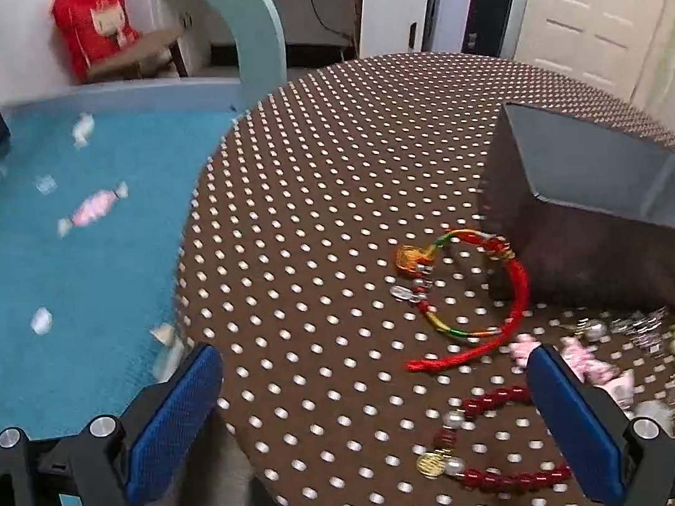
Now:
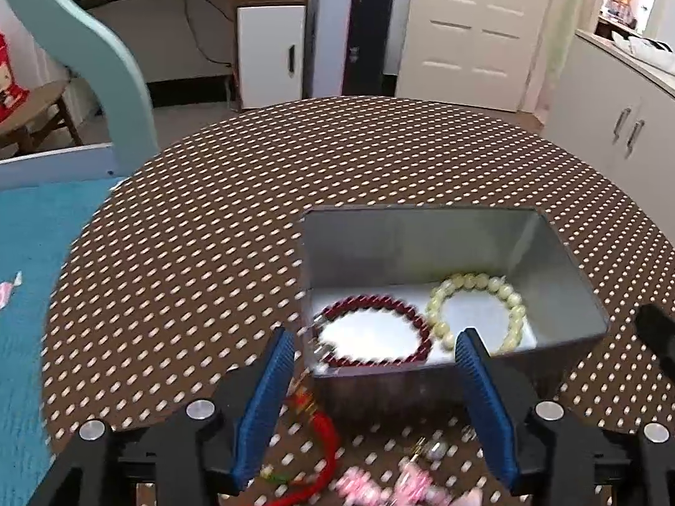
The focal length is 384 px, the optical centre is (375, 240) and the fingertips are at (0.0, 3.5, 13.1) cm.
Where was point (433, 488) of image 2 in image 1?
[596, 362]
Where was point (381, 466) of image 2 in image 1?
[547, 339]
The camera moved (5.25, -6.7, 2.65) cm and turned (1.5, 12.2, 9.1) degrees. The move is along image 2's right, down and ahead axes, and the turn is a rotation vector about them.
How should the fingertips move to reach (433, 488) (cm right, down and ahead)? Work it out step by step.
In image 1: (596, 362)
Lens distortion: too large to triangulate
Depth by eye ≈ 15.1 cm
Right of the camera ≈ 2.7 cm
Down from the camera ≈ 11.6 cm
Offset = (right, down, depth) − fingertips = (2.7, 11.6, 15.1) − (0.0, 3.5, 13.1) = (2.7, 8.1, 2.0) cm
Would closing now pinch that exact spot? no
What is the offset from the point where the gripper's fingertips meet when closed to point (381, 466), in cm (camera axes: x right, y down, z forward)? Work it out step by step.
In image 1: (547, 339)
Lens distortion: too large to triangulate
Depth by eye ≈ 16.4 cm
Right of the camera ≈ 0.3 cm
Down from the camera ≈ 11.0 cm
Offset = (right, down, depth) − fingertips = (0.3, 11.0, 16.4) − (0.0, 3.5, 13.1) = (0.3, 7.5, 3.3) cm
Would closing now pinch that exact spot? no
